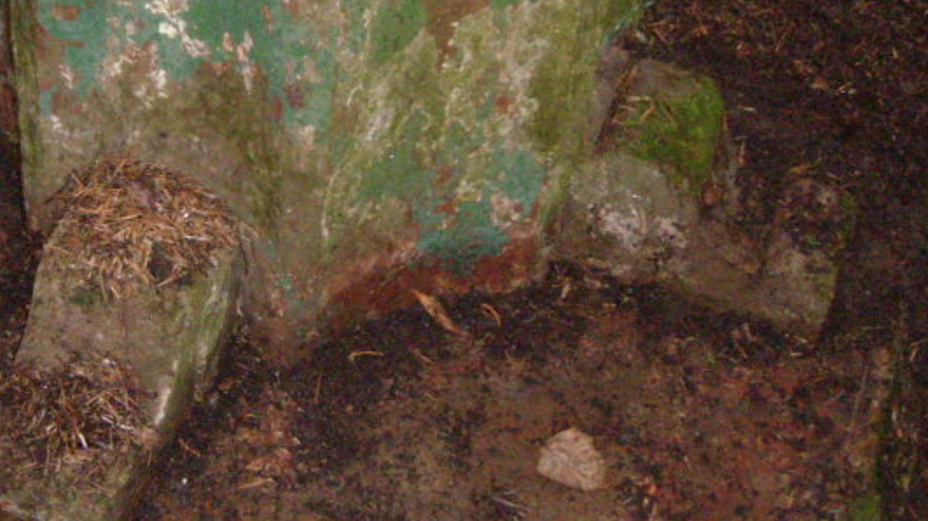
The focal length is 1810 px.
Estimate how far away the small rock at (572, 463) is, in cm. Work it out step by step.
Edge pixels: (536, 465), (608, 465)
Physical size ≈ 6.0 cm
Size in the image = 608 - 536 = 72 px
Depth = focal length × physical size / size in the image = 1810 × 6.0 / 72 = 150.8 cm
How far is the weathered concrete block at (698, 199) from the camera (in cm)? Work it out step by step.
Edge pixels: (585, 158), (846, 243)
Physical size ≈ 25.4 cm
Size in the image = √((846 - 585)² + (243 - 158)²) = 274 px
Depth = focal length × physical size / size in the image = 1810 × 25.4 / 274 = 167.8 cm
